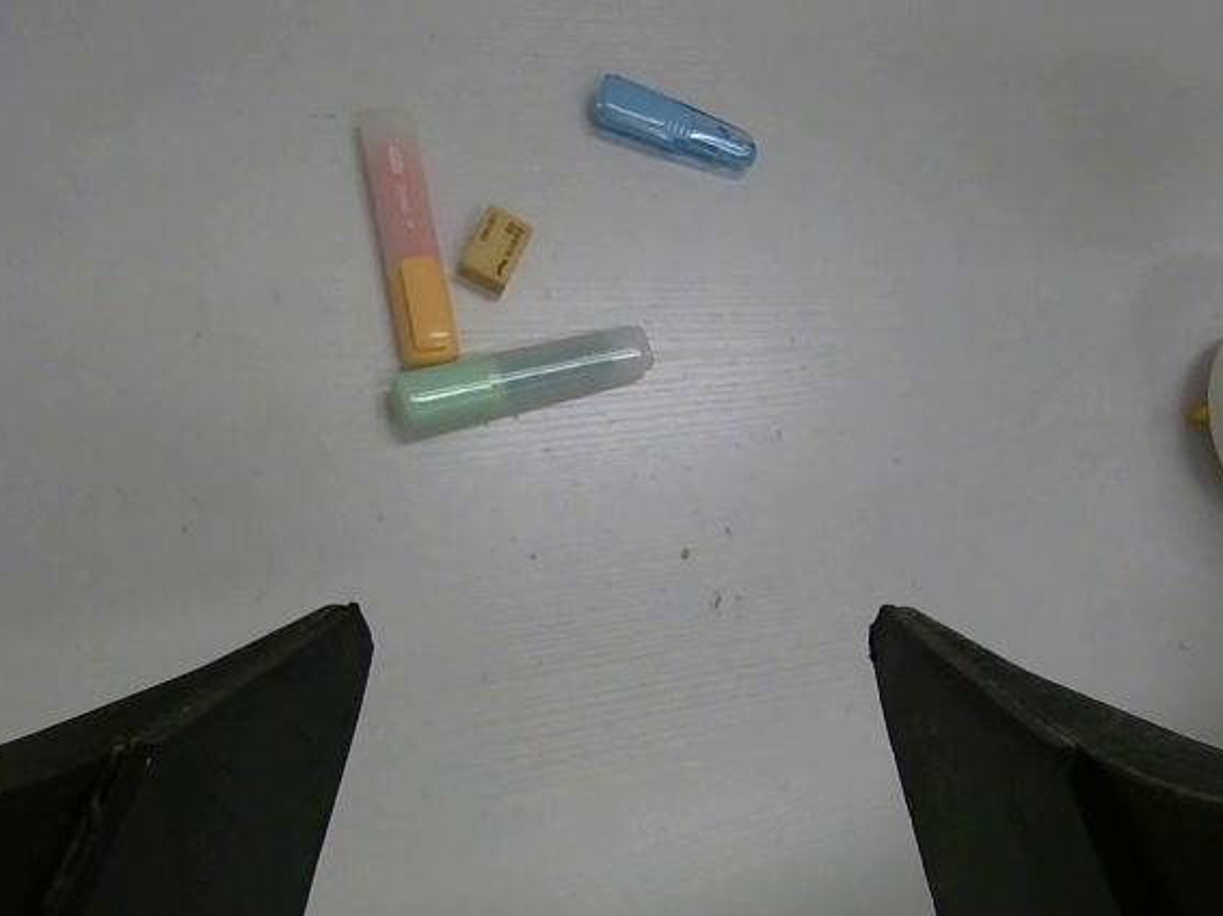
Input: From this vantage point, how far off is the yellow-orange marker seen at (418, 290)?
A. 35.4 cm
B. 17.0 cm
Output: A
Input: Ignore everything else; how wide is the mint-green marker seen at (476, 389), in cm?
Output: 2.5 cm
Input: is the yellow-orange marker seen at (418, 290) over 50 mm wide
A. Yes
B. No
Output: B
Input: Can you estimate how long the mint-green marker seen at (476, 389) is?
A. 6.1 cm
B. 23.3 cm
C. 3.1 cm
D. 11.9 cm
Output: D
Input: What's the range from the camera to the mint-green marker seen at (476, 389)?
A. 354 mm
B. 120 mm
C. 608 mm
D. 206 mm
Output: A
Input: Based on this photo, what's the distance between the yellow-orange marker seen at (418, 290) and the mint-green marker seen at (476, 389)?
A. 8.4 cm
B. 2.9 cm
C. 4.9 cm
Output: C
